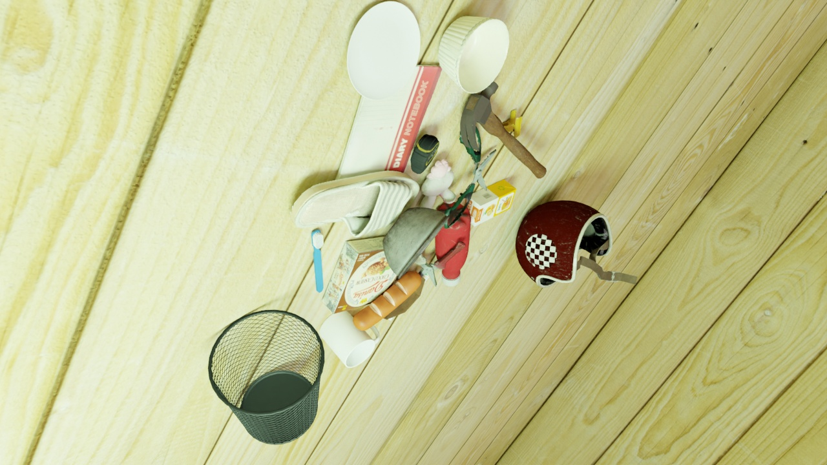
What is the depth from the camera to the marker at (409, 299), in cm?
133.7
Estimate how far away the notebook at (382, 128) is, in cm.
94.3
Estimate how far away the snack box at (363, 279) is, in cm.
113.8
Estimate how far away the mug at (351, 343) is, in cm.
120.4
